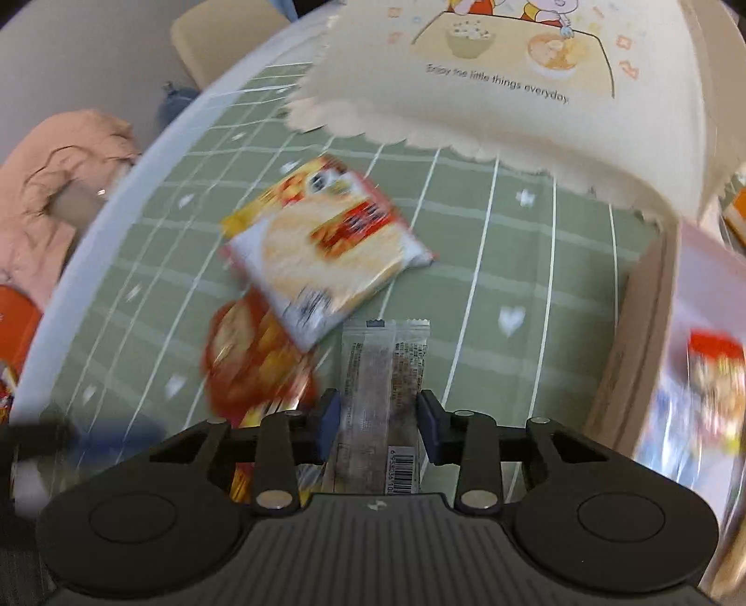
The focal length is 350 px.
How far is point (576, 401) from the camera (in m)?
0.164
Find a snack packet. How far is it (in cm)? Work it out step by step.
Position in the image: (322, 238)
Endpoints: (260, 288), (386, 198)
Size in the image = √((386 - 260)² + (288 - 198)²) = 155 px
Actual size ≈ 9.5 cm
Distance = focal length · actual size / size in the image = 350 · 9.5 / 155 = 21.5 cm
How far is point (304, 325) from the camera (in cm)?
18.6
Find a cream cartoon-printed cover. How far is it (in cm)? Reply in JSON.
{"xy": [594, 93], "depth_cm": 17.7}
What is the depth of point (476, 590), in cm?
3.6
